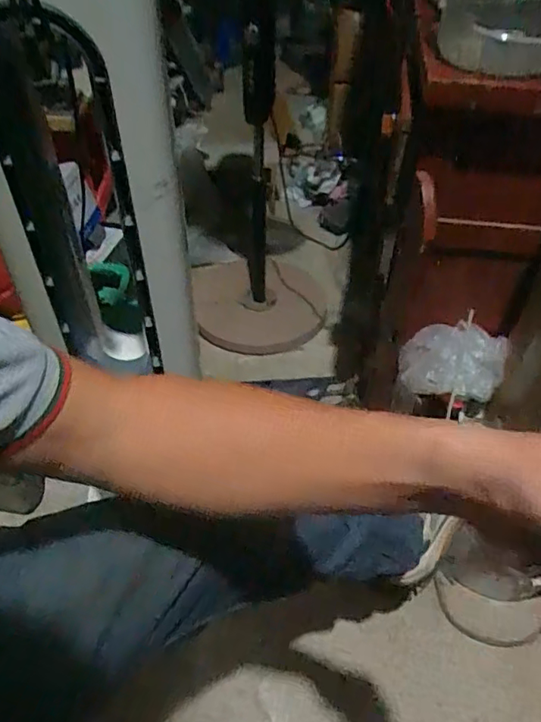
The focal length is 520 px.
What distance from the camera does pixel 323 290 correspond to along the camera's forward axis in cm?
157.4

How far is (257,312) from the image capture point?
151.5 cm

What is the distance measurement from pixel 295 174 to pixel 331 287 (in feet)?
2.318

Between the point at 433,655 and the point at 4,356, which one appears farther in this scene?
the point at 433,655

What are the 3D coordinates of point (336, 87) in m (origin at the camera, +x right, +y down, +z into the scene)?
(0.274, -1.143, 2.172)

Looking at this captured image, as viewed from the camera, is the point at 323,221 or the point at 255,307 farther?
the point at 323,221

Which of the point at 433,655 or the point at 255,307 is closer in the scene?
the point at 433,655

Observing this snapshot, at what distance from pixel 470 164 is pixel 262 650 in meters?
0.870

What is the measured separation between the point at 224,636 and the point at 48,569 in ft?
2.012

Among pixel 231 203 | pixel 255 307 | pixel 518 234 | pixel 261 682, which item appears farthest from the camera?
pixel 231 203

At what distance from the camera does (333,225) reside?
5.918ft

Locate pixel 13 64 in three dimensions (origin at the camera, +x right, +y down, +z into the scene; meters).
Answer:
(-0.209, -0.241, 0.423)

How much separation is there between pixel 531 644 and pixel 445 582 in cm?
17.3

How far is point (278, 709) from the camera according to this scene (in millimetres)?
862

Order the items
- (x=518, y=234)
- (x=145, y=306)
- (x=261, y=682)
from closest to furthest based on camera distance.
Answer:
(x=145, y=306) < (x=518, y=234) < (x=261, y=682)

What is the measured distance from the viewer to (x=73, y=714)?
0.640 m

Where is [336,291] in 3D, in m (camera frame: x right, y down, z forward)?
(0.198, -0.207, 1.550)

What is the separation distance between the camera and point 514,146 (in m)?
0.693

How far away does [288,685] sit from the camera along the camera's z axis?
88.3 cm

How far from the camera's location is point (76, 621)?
1.295 feet

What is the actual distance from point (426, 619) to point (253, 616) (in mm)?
322

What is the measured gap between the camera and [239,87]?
1.684 meters

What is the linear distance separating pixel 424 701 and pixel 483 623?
0.610ft
